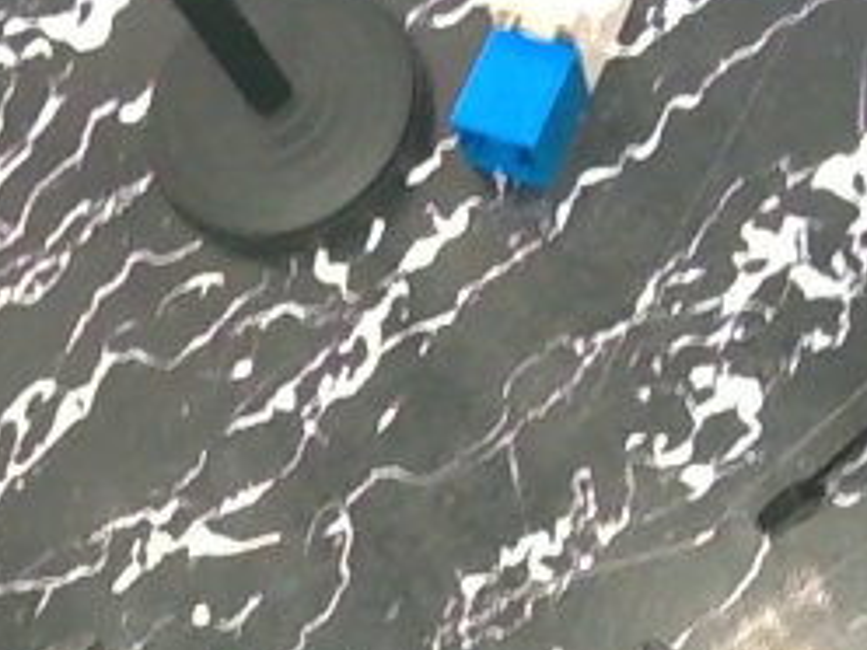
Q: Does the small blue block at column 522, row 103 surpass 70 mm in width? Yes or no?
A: No
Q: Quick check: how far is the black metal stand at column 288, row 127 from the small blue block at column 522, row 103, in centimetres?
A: I'd say 9.1 cm.
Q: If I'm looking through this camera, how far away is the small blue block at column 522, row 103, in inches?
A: Its depth is about 18.0 in.
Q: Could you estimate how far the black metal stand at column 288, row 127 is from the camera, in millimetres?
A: About 499 mm from the camera.
